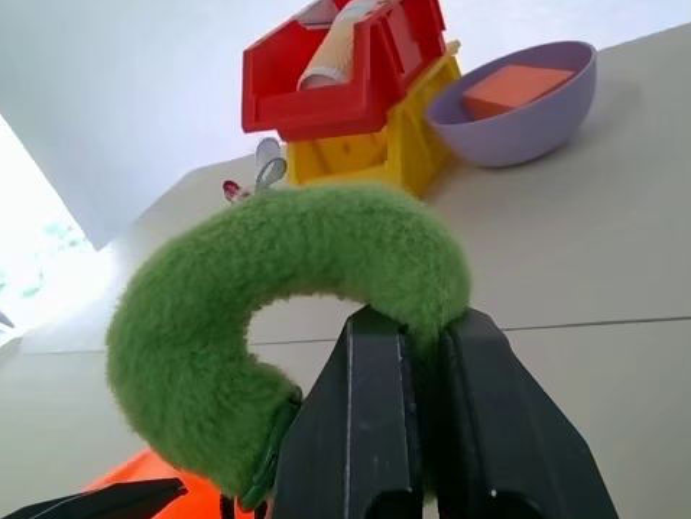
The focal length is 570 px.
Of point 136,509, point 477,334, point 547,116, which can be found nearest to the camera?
point 477,334

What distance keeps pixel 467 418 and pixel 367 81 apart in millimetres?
396

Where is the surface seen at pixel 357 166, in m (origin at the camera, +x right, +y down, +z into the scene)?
(0.011, -0.079, 0.491)

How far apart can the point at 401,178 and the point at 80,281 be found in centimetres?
50.1

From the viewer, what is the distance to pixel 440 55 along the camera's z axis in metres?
0.528

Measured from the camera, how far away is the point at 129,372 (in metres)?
0.084

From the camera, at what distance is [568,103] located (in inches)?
16.35

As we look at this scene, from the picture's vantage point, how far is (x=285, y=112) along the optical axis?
46.5 centimetres

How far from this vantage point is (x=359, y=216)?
85 mm

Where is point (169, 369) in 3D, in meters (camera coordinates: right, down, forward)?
(-0.026, 0.016, 0.084)

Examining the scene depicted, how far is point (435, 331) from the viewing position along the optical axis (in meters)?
0.081

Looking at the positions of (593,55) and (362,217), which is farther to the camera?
(593,55)

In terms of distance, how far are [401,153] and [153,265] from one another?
1.250ft

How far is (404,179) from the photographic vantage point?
0.452 metres

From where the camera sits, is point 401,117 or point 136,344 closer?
point 136,344

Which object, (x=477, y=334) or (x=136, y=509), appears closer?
(x=477, y=334)

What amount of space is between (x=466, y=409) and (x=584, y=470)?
0.046ft

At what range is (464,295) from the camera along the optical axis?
0.083 meters

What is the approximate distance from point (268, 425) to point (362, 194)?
0.038 m

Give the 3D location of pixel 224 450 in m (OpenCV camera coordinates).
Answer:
(-0.018, 0.028, 0.084)

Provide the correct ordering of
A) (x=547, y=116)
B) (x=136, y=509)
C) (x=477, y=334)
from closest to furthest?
1. (x=477, y=334)
2. (x=136, y=509)
3. (x=547, y=116)

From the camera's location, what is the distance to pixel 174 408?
0.274 ft
